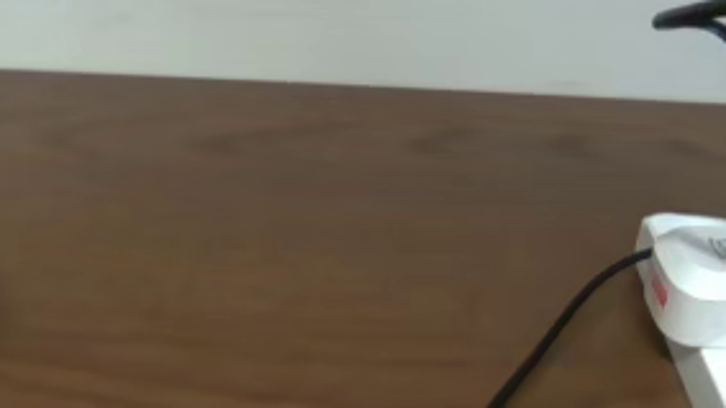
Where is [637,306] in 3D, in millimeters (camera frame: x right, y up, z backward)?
(130, -49, -393)

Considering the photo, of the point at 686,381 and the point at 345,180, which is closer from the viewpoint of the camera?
the point at 686,381

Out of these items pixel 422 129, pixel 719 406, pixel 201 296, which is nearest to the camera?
pixel 719 406

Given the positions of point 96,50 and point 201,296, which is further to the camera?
point 96,50

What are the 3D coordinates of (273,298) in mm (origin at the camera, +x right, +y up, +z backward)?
(-42, -45, -393)

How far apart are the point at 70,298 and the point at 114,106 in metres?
0.21

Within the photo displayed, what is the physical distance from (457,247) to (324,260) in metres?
0.07

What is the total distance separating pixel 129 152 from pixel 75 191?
2.04 inches

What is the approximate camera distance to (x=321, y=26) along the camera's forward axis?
58.4cm

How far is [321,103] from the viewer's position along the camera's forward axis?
1.907 feet

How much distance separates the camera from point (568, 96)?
60.1cm

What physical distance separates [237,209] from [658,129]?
28.7cm

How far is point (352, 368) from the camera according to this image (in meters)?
0.35

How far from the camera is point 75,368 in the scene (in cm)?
34.9

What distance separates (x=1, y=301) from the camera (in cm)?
38.7

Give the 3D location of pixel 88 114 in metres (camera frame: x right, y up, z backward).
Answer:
(-0.185, 0.060, -0.560)

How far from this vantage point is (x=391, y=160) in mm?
512

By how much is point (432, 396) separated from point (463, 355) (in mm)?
30

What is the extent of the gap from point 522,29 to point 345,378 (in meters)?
0.32

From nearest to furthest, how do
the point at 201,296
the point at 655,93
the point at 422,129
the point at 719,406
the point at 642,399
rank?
the point at 719,406 → the point at 642,399 → the point at 201,296 → the point at 422,129 → the point at 655,93

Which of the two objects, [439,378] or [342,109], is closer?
[439,378]

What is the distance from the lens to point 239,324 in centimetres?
37.6

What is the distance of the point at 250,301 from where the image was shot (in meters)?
0.39
